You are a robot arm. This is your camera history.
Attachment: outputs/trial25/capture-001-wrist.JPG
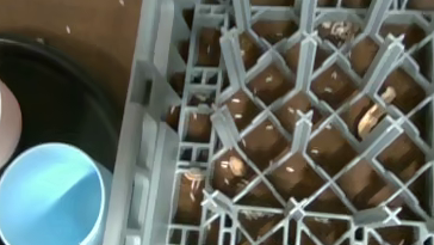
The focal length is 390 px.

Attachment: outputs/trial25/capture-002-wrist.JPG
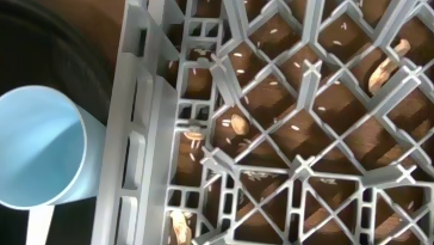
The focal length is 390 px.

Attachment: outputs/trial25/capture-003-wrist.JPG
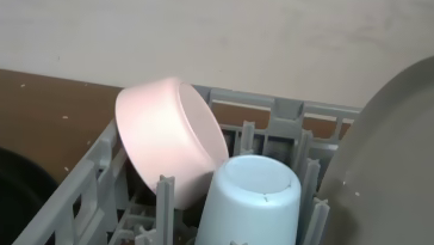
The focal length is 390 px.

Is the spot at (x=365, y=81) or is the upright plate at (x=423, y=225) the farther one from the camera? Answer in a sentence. The spot at (x=365, y=81) sits farther back.
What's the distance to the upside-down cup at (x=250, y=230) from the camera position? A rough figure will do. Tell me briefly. Roughly 0.23 meters.
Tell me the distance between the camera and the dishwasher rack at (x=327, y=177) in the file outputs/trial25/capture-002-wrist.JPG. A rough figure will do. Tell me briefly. Depth: 0.28 meters.
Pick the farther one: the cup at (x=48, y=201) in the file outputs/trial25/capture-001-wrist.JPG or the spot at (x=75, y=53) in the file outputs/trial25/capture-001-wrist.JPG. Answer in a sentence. The spot at (x=75, y=53) in the file outputs/trial25/capture-001-wrist.JPG is further.
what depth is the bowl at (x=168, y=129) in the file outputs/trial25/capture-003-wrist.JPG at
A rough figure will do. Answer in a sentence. That's 0.29 meters.
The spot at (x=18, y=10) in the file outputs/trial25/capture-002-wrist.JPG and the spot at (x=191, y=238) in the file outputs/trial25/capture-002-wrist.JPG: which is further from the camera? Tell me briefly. Looks like the spot at (x=18, y=10) in the file outputs/trial25/capture-002-wrist.JPG.
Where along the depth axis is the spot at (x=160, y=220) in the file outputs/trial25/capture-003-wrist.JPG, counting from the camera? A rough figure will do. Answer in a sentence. The camera is 0.27 meters from the spot at (x=160, y=220) in the file outputs/trial25/capture-003-wrist.JPG.
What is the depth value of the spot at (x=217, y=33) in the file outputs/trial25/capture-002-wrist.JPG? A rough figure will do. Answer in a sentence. It's about 0.32 meters away.
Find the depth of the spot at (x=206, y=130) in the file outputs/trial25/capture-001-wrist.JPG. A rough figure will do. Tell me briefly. About 0.33 meters.
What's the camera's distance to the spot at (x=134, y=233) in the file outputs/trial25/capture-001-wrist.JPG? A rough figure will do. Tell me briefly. Depth: 0.24 meters.
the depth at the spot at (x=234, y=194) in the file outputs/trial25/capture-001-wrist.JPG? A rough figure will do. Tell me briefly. 0.32 meters, roughly.
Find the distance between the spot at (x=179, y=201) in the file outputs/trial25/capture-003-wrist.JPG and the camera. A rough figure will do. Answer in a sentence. It's roughly 0.30 meters from the lens.
